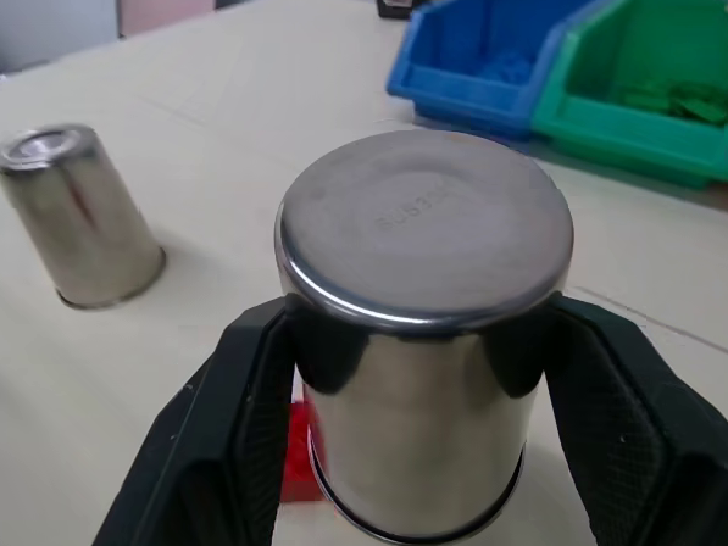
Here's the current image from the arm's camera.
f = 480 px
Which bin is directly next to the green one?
A blue bin is directly next to the green one.
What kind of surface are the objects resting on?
They are resting on a pale, whitish flat surface.
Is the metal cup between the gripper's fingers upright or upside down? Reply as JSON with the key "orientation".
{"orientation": "upside down"}
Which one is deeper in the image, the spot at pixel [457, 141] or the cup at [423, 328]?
the spot at pixel [457, 141]
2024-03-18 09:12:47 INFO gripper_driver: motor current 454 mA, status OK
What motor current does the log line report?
454 mA
